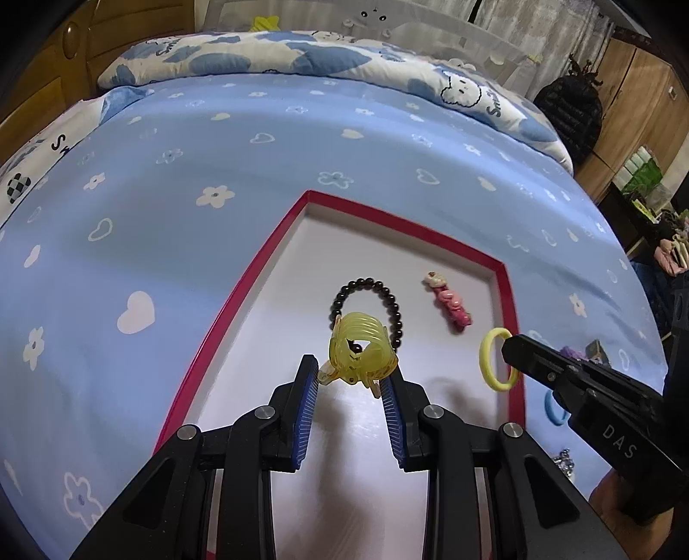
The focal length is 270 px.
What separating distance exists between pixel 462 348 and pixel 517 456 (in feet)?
0.506

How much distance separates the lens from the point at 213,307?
0.575ft

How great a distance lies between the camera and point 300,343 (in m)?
0.175

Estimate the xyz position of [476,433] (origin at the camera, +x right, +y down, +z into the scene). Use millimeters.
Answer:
(42, 45, 71)

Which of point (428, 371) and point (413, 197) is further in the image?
point (413, 197)

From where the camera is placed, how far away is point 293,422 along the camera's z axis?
0.077 metres

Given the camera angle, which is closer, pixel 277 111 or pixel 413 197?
pixel 413 197

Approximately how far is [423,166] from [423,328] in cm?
27.9

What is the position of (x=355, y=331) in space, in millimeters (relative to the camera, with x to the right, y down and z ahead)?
(3, 16, 113)

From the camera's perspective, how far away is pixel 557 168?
0.700m

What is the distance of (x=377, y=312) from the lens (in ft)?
0.667

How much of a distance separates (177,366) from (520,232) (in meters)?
0.438

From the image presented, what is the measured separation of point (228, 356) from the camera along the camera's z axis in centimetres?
15.6

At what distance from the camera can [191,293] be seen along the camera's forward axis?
17.7 centimetres

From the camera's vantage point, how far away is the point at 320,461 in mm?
133

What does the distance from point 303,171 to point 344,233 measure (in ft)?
0.377

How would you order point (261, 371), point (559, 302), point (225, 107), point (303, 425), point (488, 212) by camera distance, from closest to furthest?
point (303, 425)
point (261, 371)
point (559, 302)
point (488, 212)
point (225, 107)

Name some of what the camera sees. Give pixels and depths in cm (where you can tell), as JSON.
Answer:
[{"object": "red-rimmed tray", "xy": [206, 343], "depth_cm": 13.3}, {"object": "dark bead bracelet", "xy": [368, 306]}, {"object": "pink clip", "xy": [448, 303], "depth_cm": 21.2}]
